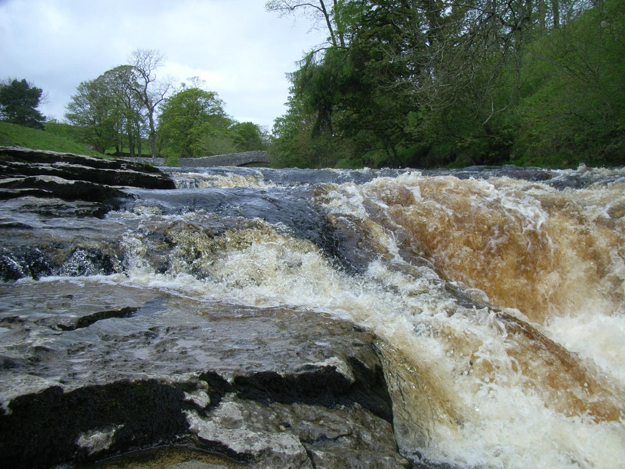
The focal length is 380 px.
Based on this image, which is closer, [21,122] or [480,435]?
[480,435]

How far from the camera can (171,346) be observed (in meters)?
2.37

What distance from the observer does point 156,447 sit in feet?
5.32

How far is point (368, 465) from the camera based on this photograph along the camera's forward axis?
1.80 meters

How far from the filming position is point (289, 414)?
6.56 ft

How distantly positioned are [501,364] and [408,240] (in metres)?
2.77

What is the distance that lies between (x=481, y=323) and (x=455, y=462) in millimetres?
1417

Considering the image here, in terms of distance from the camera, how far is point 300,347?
2.56 metres

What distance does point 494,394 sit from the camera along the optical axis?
282cm

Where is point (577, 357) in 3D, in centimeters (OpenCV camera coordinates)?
(222, 103, 322)

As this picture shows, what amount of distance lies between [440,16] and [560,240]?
5.08 meters

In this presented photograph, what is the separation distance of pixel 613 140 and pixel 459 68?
7381mm

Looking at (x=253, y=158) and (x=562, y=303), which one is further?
(x=253, y=158)

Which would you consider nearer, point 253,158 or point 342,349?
point 342,349

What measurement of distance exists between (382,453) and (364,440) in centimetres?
11

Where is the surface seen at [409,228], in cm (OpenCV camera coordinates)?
(147, -8, 580)

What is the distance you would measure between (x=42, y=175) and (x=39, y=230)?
2505 mm

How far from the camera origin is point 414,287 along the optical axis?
4.22 meters

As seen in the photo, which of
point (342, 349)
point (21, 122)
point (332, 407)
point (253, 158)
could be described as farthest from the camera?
point (253, 158)

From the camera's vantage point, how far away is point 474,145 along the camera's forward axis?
17025 millimetres

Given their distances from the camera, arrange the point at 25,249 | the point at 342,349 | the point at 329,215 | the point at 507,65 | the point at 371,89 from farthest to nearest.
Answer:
1. the point at 371,89
2. the point at 507,65
3. the point at 329,215
4. the point at 25,249
5. the point at 342,349

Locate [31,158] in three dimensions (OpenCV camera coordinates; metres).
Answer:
(-5.83, -1.57, 7.97)

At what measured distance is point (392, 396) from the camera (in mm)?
2650
